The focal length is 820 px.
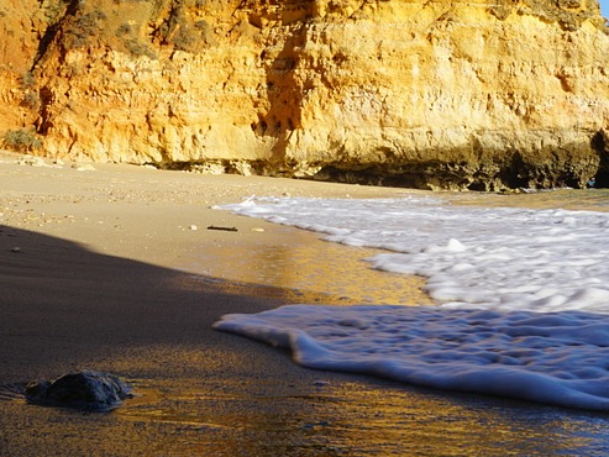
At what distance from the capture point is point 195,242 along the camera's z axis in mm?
7050

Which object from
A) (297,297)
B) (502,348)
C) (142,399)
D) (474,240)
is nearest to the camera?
(142,399)

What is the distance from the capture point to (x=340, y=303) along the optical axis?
4.50m

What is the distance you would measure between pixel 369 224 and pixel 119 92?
1590cm

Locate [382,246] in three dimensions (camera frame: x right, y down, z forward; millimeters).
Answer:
(716, 159, 7461)

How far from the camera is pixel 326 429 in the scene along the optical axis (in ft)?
7.31

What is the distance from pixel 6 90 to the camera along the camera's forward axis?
81.7 feet

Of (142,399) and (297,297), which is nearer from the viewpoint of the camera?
(142,399)

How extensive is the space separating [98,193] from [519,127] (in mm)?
14827

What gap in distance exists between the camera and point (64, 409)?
7.67ft

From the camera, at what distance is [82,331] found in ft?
11.2

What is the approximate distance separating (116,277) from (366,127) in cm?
1861

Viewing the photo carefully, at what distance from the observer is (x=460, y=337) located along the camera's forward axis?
348 cm

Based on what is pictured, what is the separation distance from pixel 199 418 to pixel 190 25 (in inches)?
924

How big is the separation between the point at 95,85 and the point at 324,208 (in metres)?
13.2

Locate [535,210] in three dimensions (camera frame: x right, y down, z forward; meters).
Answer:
(3.46, -0.25, 12.00)

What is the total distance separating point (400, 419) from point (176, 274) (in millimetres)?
3072

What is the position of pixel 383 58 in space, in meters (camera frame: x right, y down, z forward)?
(2.25, -4.82, 23.10)

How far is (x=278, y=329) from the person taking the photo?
11.7 feet

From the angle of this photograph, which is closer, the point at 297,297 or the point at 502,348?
the point at 502,348

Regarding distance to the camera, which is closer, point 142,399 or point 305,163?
point 142,399

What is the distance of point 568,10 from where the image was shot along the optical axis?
23871 millimetres

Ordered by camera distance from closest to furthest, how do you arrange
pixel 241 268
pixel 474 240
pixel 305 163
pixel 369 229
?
1. pixel 241 268
2. pixel 474 240
3. pixel 369 229
4. pixel 305 163
